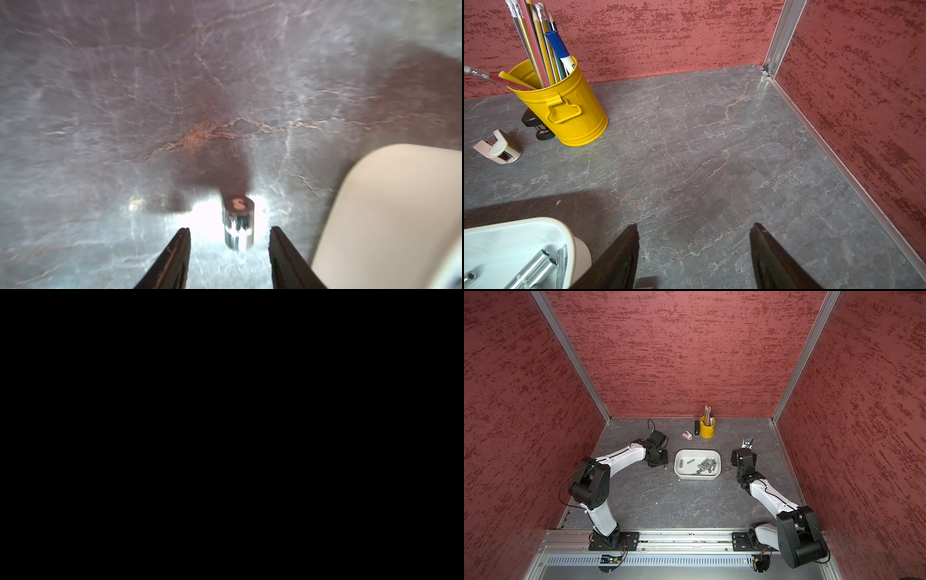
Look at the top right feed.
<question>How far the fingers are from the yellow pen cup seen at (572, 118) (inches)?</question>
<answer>10.3 inches</answer>
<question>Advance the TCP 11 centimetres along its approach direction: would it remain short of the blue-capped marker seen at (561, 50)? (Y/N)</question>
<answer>Y</answer>
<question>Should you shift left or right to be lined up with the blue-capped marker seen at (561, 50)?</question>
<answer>Left</answer>
